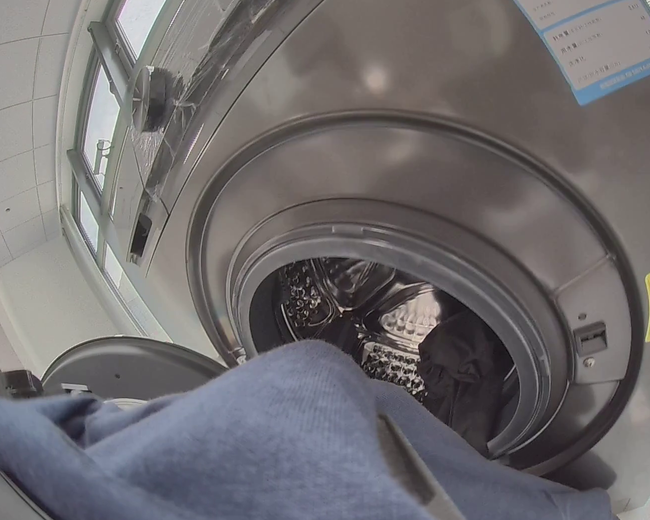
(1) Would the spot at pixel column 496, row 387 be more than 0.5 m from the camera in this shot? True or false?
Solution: false
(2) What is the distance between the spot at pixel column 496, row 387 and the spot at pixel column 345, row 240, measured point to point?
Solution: 0.247 m
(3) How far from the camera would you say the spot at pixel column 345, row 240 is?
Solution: 0.167 m
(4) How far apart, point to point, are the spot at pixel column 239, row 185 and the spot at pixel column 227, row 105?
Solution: 0.060 m
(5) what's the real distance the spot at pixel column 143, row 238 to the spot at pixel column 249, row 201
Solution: 0.214 m
